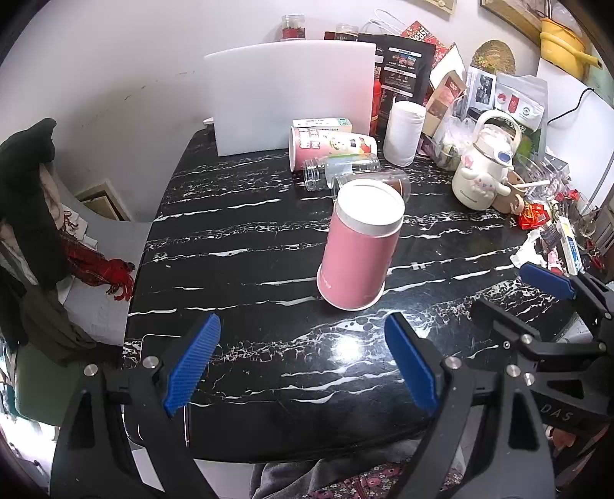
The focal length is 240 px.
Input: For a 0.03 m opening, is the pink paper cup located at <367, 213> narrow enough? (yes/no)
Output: No
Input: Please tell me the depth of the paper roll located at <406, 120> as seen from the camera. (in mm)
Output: Approximately 385 mm.
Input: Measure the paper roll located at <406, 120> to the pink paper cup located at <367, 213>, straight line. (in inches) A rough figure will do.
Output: Estimated: 13 in.
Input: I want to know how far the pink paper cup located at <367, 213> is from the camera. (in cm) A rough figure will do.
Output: The depth is 19 cm.
